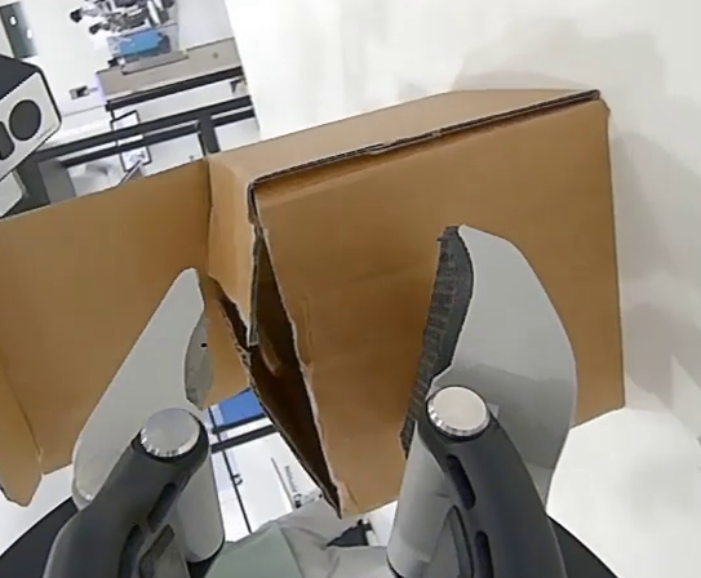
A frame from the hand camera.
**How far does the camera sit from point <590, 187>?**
13.8 cm

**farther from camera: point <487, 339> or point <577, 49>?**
point <577, 49>

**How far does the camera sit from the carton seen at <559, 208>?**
13.8 cm

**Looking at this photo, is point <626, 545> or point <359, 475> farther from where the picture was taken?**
point <626, 545>

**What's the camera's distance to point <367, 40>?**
27.4 cm

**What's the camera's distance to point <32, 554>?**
8.1 cm

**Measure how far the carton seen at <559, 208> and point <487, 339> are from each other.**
5.4 cm

